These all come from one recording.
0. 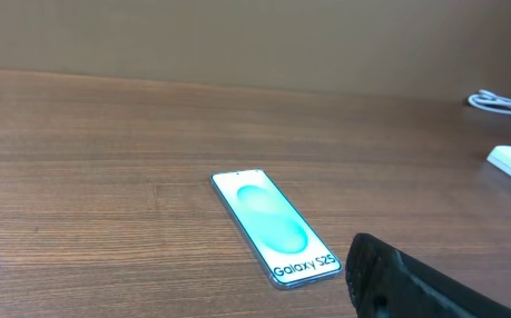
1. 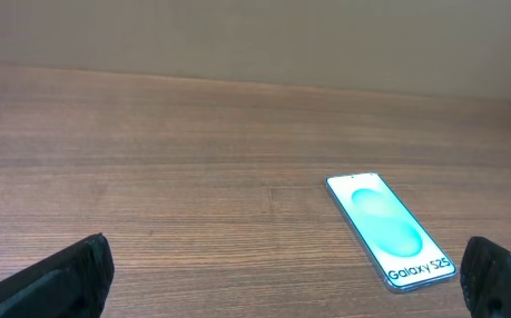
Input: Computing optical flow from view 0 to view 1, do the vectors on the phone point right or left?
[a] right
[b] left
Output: a
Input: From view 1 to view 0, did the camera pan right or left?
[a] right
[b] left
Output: a
